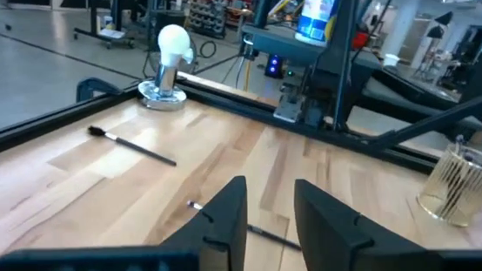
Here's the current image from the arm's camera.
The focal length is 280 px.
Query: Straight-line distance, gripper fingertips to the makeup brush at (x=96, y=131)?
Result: 39.6cm.
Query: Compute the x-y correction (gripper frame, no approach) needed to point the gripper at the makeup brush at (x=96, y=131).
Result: Left: 24.2cm and down: 7.5cm.
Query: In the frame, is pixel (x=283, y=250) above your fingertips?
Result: No.
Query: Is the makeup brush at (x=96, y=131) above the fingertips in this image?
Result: Yes.
